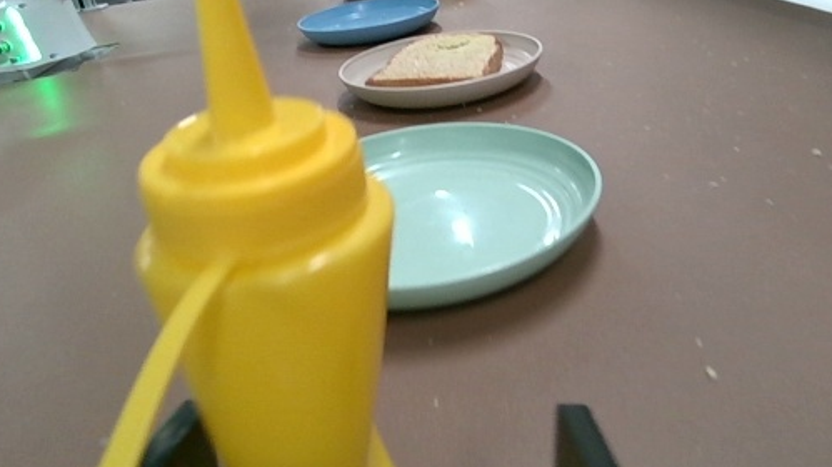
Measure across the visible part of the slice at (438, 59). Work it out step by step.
Actual span: about 11.7 cm
Edges: (385, 66), (503, 51)
Span in the image = sqrt((503 - 385)^2 + (66 - 51)^2) = 119 px
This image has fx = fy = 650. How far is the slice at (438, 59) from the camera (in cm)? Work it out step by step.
Depth = focal length * actual span / span in the image = 650 * 11.7 / 119 = 63.9 cm
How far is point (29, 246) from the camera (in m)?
0.428
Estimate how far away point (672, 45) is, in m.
0.661
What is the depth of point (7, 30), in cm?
93.2
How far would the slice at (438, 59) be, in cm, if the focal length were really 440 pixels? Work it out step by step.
Depth = focal length * actual span / span in the image = 440 * 11.7 / 119 = 43.3 cm
